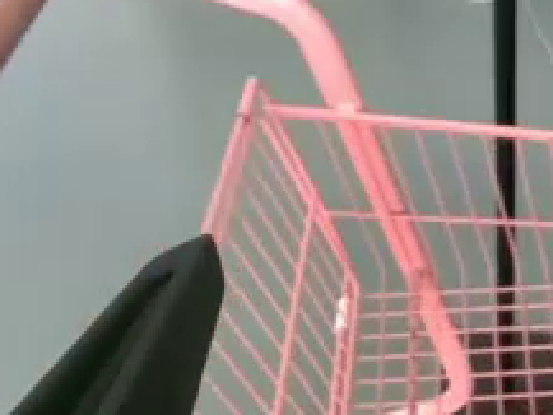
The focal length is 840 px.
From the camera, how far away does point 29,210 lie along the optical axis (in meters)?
1.881

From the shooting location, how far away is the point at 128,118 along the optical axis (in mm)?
2062

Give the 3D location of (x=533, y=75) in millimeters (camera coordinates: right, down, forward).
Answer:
(596, -314, 1928)

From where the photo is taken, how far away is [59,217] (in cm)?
184.9

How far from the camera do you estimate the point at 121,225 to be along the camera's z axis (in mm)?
1805

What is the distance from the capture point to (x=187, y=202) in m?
1.826

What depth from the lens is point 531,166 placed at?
1.704 meters

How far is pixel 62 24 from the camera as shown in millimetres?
2390

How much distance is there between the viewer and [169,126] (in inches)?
79.54

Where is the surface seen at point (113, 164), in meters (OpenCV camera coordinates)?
(-0.329, -0.085, 1.946)

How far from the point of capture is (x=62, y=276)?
1730mm
